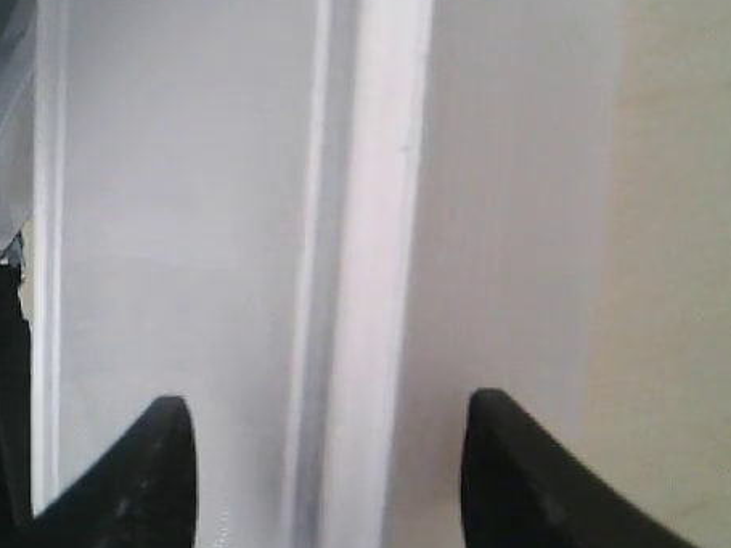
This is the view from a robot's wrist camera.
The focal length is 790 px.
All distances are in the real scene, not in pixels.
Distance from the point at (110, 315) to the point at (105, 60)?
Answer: 2.2 inches
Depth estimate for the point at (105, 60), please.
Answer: 6.5 inches
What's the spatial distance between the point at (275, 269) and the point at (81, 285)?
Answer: 3.4 inches
